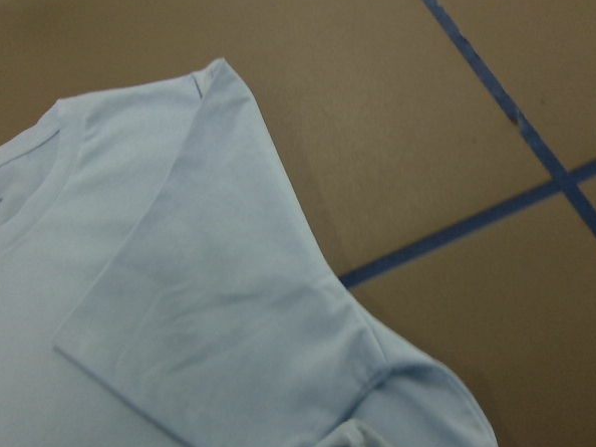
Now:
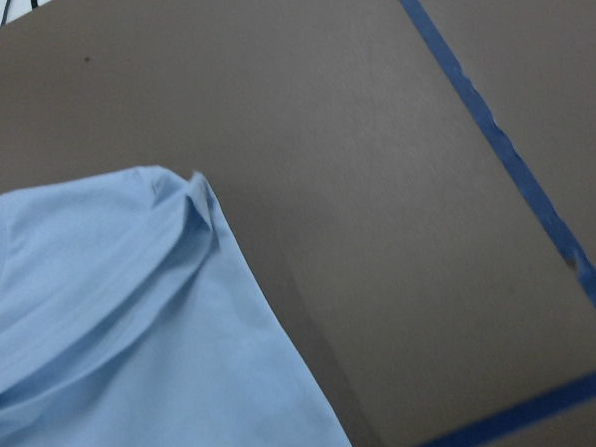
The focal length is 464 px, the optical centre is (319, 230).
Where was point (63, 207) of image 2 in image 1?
[132, 105]
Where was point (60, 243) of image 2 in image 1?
[129, 131]
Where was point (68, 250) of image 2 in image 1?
[136, 135]
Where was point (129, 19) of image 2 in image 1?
out of view
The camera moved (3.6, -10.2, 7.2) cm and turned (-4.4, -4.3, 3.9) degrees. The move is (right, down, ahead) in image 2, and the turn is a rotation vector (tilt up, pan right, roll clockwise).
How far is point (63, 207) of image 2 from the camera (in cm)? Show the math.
Same point in image 1: (132, 105)
Lens distortion: small
Corrected for the turn = (132, 105) rotated by (4.4, 4.3, -3.9) degrees = (159, 82)
Parallax in y = 82 − 207 = -125 px
Pixels from centre = 82 − 230 = -148 px
Depth = (focal length × move down − pixels from centre × move ahead) ÷ parallax = (464 × (-10.2) − (-148) × 7.2) ÷ (-125) = (-4732.8 − (-1065.6)) ÷ (-125) = -3667.2 ÷ (-125) = 29.3 cm
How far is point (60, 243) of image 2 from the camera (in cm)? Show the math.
Same point in image 1: (129, 131)
Lens distortion: small
Corrected for the turn = (129, 131) rotated by (4.4, 4.3, -3.9) degrees = (158, 108)
Parallax in y = 108 − 243 = -135 px
Pixels from centre = 108 − 230 = -122 px
Depth = (focal length × move down − pixels from centre × move ahead) ÷ parallax = (464 × (-10.2) − (-122) × 7.2) ÷ (-135) = (-4732.8 − (-878.4)) ÷ (-135) = -3854.4 ÷ (-135) = 28.6 cm
